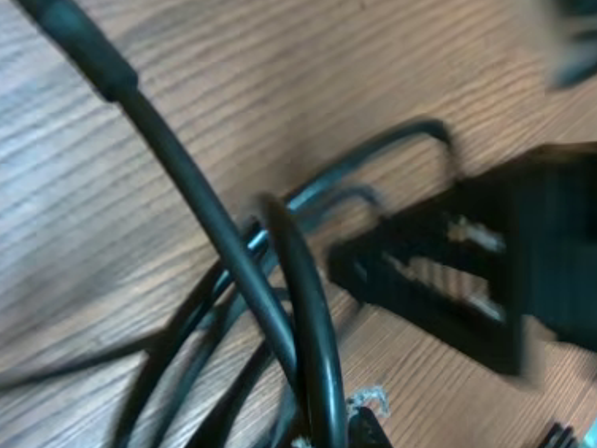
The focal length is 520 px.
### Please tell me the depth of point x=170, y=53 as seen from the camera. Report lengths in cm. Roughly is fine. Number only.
30

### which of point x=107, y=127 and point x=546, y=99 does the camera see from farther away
point x=546, y=99

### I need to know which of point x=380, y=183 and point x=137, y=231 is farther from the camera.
point x=380, y=183

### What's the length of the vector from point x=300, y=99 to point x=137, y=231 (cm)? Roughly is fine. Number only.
14

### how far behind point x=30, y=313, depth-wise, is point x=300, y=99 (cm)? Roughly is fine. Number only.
9

